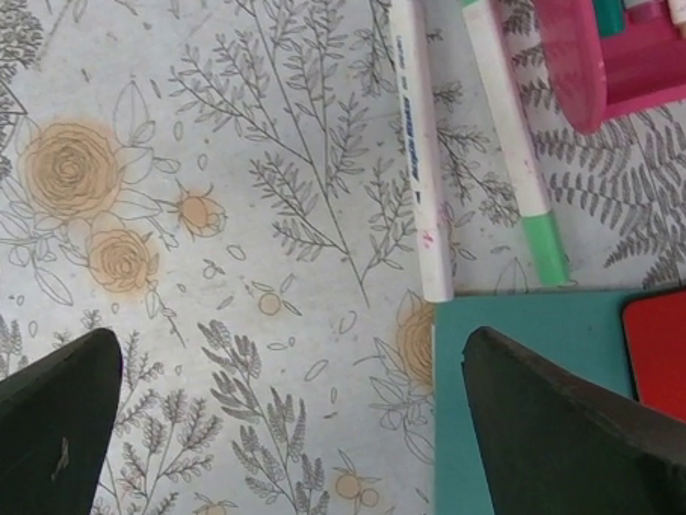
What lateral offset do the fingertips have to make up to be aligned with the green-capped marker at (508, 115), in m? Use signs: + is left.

-0.084

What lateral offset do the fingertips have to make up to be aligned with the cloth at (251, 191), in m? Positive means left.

0.016

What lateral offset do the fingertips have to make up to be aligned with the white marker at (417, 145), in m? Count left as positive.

-0.049

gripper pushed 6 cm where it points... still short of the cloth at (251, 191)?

yes

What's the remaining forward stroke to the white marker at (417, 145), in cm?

11.5

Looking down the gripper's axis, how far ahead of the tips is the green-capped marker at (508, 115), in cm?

12.3

